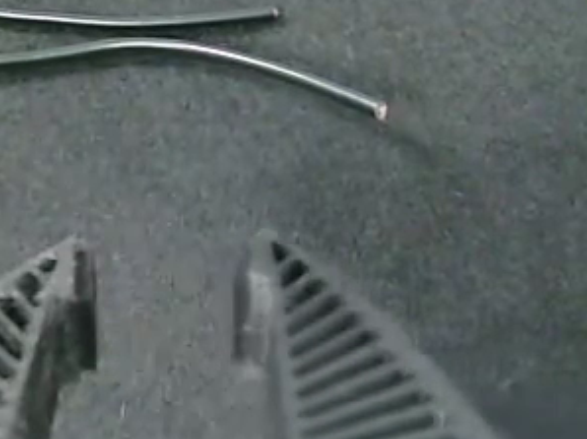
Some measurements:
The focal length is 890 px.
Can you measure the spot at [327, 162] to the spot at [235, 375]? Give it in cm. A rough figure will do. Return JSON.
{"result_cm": 5}

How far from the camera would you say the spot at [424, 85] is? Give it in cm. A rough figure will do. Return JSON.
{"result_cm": 20}

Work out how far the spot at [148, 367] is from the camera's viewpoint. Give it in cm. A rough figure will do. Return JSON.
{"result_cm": 18}

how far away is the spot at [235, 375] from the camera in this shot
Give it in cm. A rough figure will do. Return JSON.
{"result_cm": 18}

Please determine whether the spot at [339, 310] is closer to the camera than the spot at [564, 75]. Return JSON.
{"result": true}

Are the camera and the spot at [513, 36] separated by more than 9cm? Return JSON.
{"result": true}

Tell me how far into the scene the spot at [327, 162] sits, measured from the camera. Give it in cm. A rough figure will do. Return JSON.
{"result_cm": 19}

